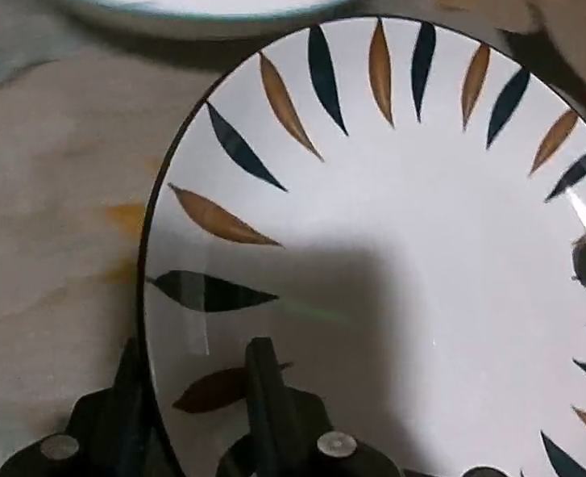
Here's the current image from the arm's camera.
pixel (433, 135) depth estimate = 17.4 cm
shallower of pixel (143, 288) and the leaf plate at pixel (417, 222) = pixel (143, 288)
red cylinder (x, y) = not in view
